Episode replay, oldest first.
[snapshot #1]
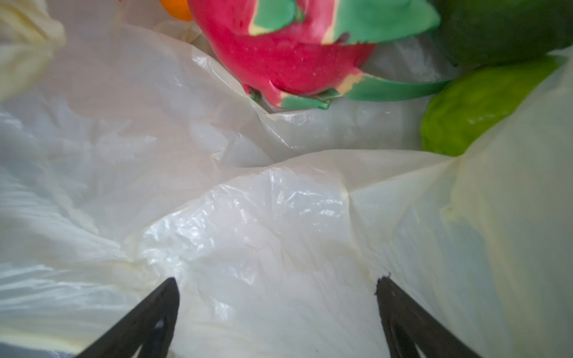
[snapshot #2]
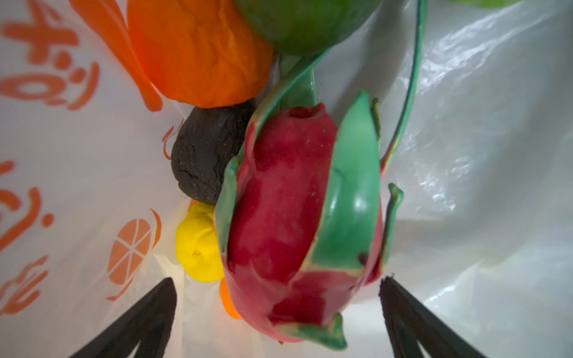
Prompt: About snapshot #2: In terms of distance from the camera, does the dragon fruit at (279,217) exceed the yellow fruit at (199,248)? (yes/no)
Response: no

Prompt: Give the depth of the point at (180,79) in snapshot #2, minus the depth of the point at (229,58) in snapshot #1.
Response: -2.4 cm

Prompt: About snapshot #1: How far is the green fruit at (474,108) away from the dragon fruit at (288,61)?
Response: around 10.7 cm

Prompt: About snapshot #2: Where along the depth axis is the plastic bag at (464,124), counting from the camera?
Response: around 11.0 cm

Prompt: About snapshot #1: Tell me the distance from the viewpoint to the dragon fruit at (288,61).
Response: around 10.7 cm

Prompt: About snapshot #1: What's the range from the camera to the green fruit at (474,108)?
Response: around 11.3 cm

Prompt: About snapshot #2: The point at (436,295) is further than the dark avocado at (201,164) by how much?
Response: around 2.6 cm

